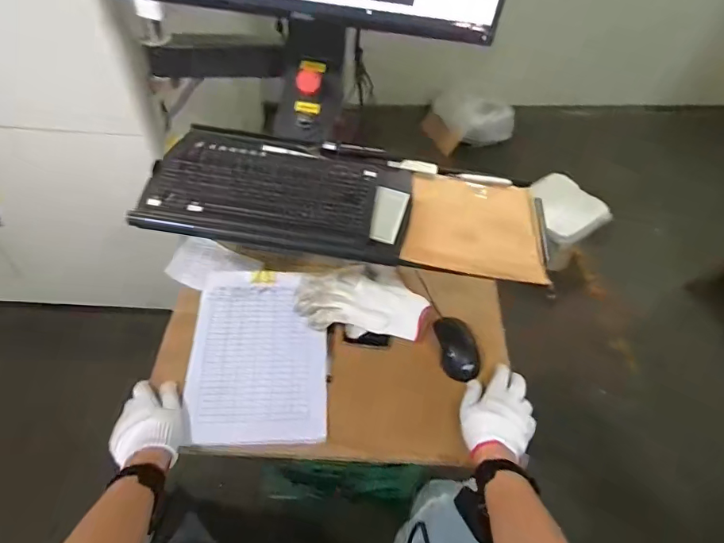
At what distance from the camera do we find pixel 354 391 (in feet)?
2.293

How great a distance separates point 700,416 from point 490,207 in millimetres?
1190

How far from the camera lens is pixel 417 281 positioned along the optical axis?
0.818 meters

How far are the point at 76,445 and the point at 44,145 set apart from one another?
0.829 m

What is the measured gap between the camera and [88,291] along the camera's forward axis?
1.276 m

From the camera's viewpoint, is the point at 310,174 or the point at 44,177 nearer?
the point at 310,174

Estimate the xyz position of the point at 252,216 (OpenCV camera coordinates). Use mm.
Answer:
(-152, -76, 635)

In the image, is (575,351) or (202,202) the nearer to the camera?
(202,202)

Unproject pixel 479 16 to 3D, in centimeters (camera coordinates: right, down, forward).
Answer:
(16.3, -35.6, 64.2)

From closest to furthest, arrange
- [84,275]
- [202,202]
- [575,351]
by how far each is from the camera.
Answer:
[202,202] → [84,275] → [575,351]

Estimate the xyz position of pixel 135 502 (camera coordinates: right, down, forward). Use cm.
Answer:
(-25.1, 25.6, 51.0)

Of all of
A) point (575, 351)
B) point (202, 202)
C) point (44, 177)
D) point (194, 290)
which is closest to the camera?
point (202, 202)

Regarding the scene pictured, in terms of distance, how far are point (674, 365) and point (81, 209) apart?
1927mm

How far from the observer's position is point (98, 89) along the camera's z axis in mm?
1065

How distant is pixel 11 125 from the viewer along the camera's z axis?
102.8cm

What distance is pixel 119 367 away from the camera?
137.1 centimetres

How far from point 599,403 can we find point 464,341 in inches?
43.53

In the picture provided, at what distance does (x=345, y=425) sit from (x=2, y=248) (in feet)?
3.422

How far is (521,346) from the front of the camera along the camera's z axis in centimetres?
174.6

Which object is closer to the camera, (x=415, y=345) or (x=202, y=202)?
(x=202, y=202)

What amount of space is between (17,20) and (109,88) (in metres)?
0.198

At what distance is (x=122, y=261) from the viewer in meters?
1.269

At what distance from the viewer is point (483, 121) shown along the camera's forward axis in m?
1.939
